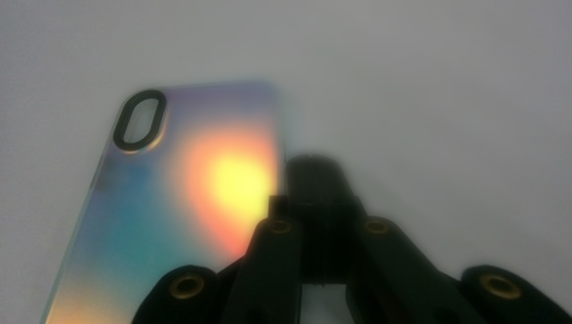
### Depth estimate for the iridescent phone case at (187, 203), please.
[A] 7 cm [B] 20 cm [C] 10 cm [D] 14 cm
C

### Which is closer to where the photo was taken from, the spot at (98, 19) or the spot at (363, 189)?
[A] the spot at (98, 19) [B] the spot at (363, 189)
B

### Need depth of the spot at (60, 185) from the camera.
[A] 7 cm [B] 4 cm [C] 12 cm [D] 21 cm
C

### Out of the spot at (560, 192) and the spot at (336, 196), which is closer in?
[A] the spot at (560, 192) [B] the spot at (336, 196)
B

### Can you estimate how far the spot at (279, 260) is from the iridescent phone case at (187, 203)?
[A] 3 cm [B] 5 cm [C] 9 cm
B

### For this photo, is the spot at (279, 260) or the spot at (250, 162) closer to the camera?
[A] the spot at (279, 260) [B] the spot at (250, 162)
A

